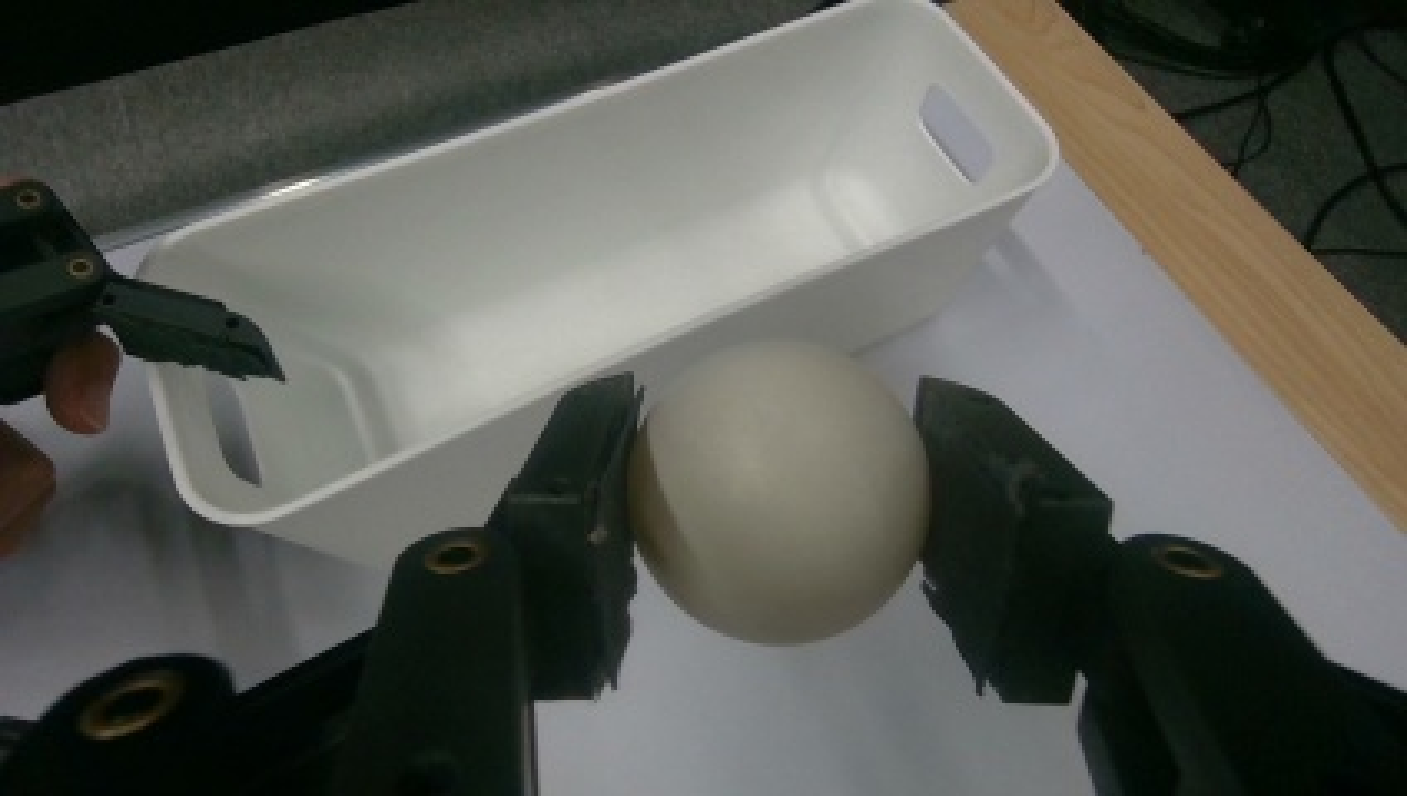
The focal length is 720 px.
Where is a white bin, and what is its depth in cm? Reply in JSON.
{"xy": [768, 190], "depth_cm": 33.4}
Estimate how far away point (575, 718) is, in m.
0.248
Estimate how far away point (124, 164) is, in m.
1.141
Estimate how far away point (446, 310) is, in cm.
29.2
